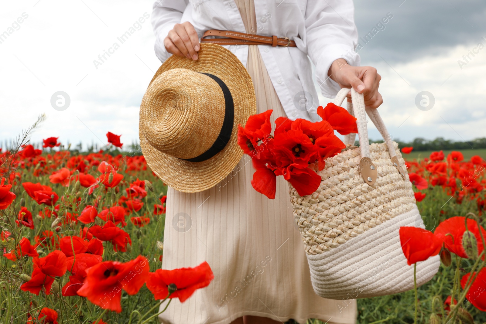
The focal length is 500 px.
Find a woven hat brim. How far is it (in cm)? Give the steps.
Location: (242, 111)
Opposite edges: (184, 192), (229, 52)
Apparent span = sqrt((229 - 184)^2 + (192 - 52)^2) = 147 px
Physical span ≈ 35.8 cm
Distance from the camera = focal length * physical span / apparent span = 500 * 35.8 / 147 = 121.8 cm
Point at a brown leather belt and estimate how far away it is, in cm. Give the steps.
Location: (245, 39)
Opposite edges: (203, 36), (295, 42)
Apparent span = sqrt((295 - 203)^2 + (42 - 36)^2) = 92 px
Physical span ≈ 23.1 cm
Distance from the camera = focal length * physical span / apparent span = 500 * 23.1 / 92 = 125.5 cm
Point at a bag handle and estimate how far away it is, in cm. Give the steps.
Location: (363, 131)
Opposite edges: (347, 88), (403, 177)
Apparent span = sqrt((403 - 347)^2 + (177 - 88)^2) = 105 px
Physical span ≈ 21.0 cm
Distance from the camera = focal length * physical span / apparent span = 500 * 21.0 / 105 = 100.0 cm
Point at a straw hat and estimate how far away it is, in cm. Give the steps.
Location: (195, 117)
Opposite edges: (175, 187), (217, 44)
Apparent span = sqrt((217 - 175)^2 + (187 - 44)^2) = 149 px
Physical span ≈ 34.8 cm
Distance from the camera = focal length * physical span / apparent span = 500 * 34.8 / 149 = 116.8 cm
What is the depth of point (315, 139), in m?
0.849
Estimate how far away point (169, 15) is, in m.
1.357
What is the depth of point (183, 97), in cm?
110.6
